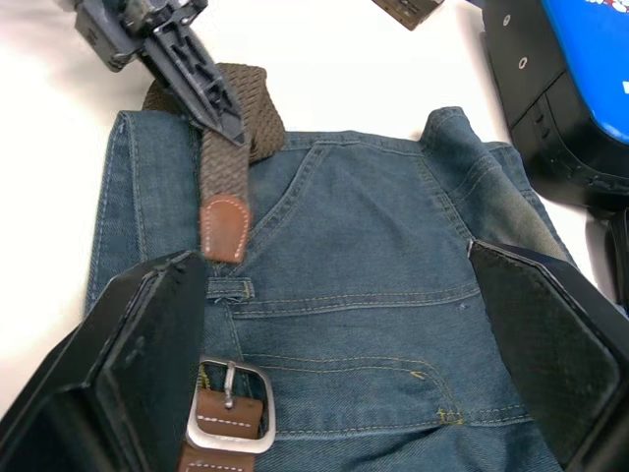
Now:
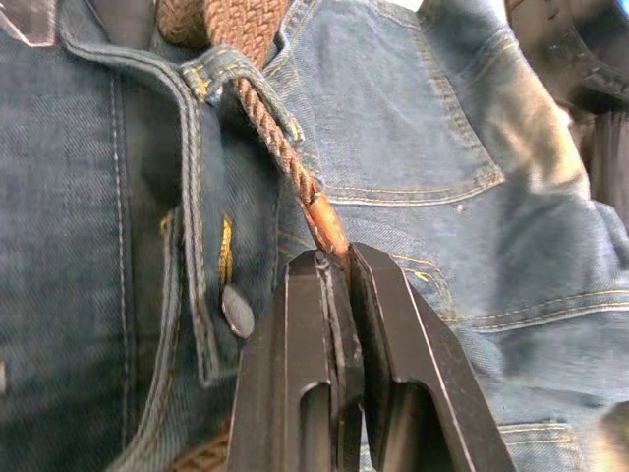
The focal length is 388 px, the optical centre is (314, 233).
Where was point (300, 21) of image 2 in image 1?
[312, 167]
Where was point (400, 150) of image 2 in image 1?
[403, 258]
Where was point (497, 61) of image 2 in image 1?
[484, 179]
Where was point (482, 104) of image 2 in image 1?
[477, 214]
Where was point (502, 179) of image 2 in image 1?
hidden
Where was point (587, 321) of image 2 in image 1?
hidden
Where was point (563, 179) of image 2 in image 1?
hidden
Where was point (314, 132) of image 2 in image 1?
[326, 248]
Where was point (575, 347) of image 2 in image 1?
hidden
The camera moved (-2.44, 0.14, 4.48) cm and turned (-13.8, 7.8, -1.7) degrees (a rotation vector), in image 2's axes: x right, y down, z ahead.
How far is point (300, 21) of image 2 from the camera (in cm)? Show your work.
In image 1: (312, 167)
Lens distortion: small
Corrected for the turn = (312, 167) rotated by (13.8, -7.8, 1.7) degrees = (260, 62)
Shift in y = 62 − 21 = 41 px
Pixels from centre = 62 − 233 = -171 px
Depth = (focal length × move down − pixels from centre × move ahead) ÷ shift = (388 × 0.14 − (-171) × 4.48) ÷ 41 = (54.32 − (-766.08)) ÷ 41 = 820.4 ÷ 41 = 20.0 cm
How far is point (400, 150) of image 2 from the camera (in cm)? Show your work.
In image 1: (403, 258)
Lens distortion: small
Corrected for the turn = (403, 258) rotated by (13.8, -7.8, 1.7) degrees = (350, 166)
Shift in x = 350 − 400 = -50 px
Pixels from centre = 350 − 314 = 36 px
Depth = (focal length × move right − pixels from centre × move ahead) ÷ shift = (388 × (-2.44) − 36 × 4.48) ÷ (-50) = (-946.72 − 161.28) ÷ (-50) = -1108 ÷ (-50) = 22.2 cm
